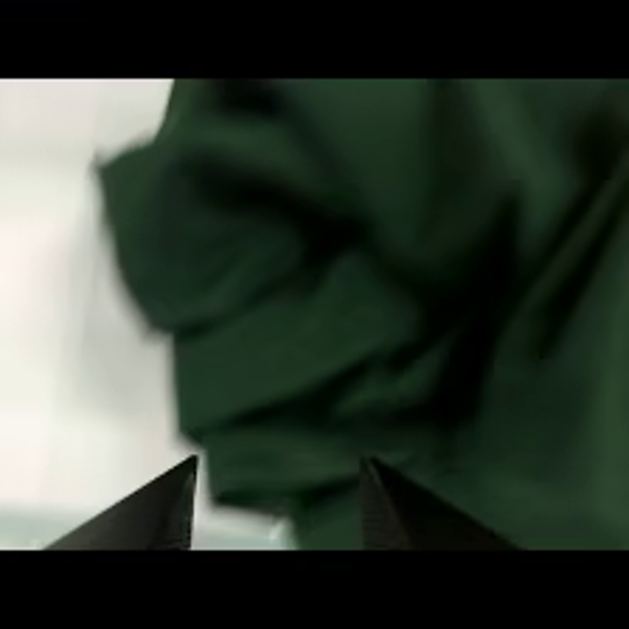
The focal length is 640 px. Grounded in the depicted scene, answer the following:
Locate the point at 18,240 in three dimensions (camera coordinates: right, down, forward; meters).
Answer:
(-0.118, -0.051, 0.297)

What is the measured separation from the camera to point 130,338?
29.9 centimetres

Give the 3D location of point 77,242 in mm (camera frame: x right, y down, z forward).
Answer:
(-91, -49, 298)

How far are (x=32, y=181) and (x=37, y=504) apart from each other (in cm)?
15.0

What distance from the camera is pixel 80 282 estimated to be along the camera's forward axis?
0.980ft

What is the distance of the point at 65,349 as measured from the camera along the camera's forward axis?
301 mm

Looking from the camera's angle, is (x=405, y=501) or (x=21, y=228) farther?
(x=21, y=228)

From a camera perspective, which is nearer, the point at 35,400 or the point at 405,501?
the point at 405,501

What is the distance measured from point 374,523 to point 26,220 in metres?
0.214

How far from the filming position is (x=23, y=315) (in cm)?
30.0

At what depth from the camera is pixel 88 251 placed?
0.298m

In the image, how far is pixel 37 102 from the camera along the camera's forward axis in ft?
0.960

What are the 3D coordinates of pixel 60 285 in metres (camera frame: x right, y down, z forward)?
(-0.099, -0.030, 0.299)

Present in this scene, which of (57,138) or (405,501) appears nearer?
(405,501)

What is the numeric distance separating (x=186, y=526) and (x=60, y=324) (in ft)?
0.506

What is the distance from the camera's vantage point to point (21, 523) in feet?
0.990

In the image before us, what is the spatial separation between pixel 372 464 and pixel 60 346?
17.5 cm

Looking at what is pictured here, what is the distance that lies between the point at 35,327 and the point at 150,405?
6.5 cm

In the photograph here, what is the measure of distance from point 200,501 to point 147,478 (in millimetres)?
28

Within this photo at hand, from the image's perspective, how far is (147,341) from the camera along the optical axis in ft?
0.978

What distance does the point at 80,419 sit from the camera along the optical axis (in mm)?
303
